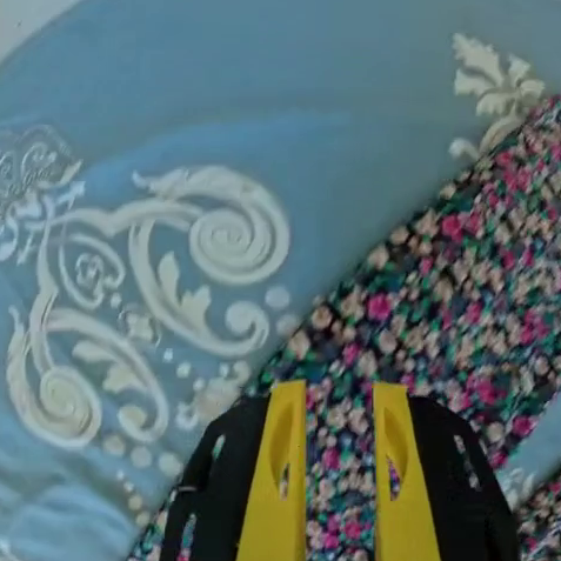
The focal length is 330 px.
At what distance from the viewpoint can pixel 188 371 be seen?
0.815 feet

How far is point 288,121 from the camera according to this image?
284mm

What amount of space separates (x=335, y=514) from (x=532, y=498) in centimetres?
24.6

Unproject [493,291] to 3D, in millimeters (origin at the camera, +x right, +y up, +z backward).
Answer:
(189, 2, -264)

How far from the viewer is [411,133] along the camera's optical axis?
287mm

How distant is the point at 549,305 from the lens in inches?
10.43

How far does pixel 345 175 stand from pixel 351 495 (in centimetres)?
26.9

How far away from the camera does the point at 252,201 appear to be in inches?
10.67

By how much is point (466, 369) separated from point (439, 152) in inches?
7.95

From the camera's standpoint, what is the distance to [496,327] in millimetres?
258

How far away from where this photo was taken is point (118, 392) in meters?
0.242

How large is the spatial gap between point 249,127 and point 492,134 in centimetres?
23.2

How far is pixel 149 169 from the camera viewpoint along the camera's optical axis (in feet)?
0.898

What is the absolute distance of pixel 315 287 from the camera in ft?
0.859

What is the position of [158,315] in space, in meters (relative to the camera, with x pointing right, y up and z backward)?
(-0.095, -0.023, -0.255)

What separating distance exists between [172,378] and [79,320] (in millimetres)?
94

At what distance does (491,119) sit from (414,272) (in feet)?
0.661

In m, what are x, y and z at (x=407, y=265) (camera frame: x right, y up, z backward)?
(0.102, 0.016, -0.263)
